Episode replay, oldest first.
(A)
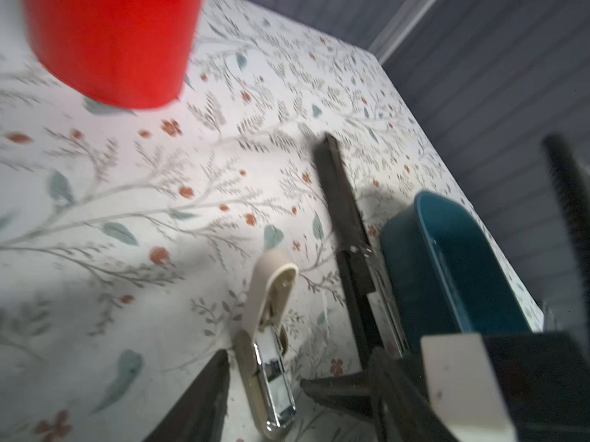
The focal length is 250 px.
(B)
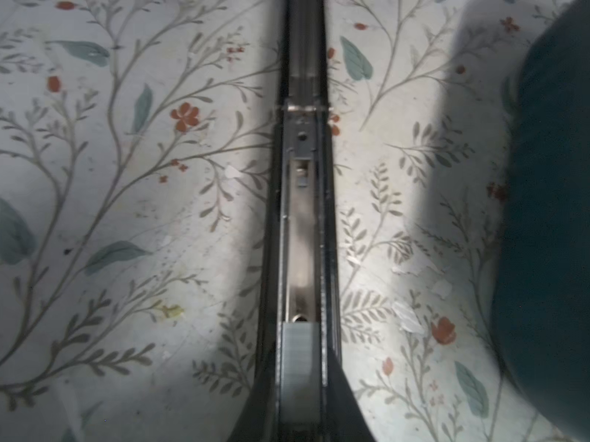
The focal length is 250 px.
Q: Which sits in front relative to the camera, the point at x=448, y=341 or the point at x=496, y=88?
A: the point at x=448, y=341
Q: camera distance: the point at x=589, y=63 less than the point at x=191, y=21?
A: yes
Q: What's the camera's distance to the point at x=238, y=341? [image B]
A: 0.110 m
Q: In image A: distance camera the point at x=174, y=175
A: 0.200 m
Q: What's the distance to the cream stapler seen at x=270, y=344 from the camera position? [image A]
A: 0.166 m
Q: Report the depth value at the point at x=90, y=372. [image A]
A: 0.129 m
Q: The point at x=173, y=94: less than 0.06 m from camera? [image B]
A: no
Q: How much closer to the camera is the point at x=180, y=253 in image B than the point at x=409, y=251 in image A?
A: 0.150 m
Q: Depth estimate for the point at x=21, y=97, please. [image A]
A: 0.165 m
